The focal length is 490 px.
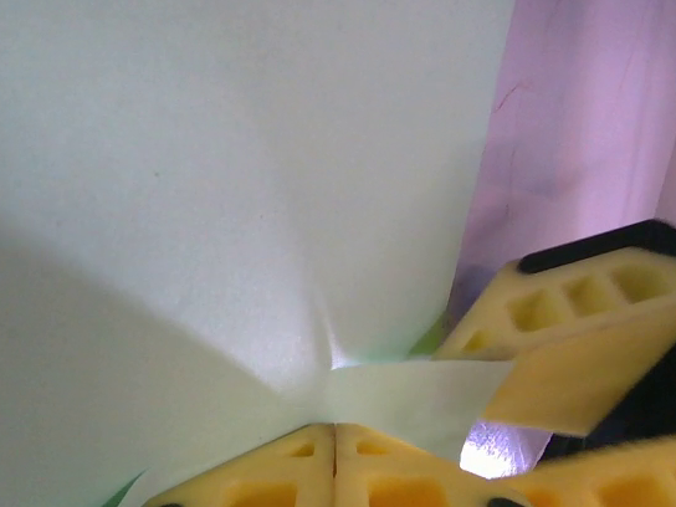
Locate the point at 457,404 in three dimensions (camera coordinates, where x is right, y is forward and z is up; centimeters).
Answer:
(2.7, 11.1, -3.4)

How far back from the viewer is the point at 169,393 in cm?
6.2

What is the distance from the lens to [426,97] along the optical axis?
0.094 meters

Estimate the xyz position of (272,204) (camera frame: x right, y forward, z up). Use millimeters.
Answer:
(-9, 68, 7)

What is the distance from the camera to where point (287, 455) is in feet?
0.256

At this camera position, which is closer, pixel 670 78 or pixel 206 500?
pixel 206 500

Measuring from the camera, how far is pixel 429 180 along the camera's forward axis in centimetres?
10.3

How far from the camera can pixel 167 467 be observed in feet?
0.212

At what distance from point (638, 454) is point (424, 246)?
5.4 centimetres

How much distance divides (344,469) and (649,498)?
4.9 centimetres

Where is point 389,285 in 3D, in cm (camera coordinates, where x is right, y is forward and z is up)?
(1.1, 10.1, -0.7)

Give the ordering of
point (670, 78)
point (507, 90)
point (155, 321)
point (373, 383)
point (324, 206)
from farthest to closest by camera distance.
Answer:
point (670, 78)
point (507, 90)
point (373, 383)
point (324, 206)
point (155, 321)

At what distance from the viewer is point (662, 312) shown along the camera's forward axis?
0.101 meters

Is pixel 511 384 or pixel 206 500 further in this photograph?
pixel 511 384

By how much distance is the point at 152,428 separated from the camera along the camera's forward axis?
0.061 metres

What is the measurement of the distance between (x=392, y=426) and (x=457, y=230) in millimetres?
49

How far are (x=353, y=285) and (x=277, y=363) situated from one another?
0.021 meters

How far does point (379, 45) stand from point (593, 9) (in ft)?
0.411

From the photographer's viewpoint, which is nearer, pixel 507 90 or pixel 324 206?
pixel 324 206

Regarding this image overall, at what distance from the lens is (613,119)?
231mm

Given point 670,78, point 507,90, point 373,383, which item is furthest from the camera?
point 670,78

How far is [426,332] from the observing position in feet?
0.400

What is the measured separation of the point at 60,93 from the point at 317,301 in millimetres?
50
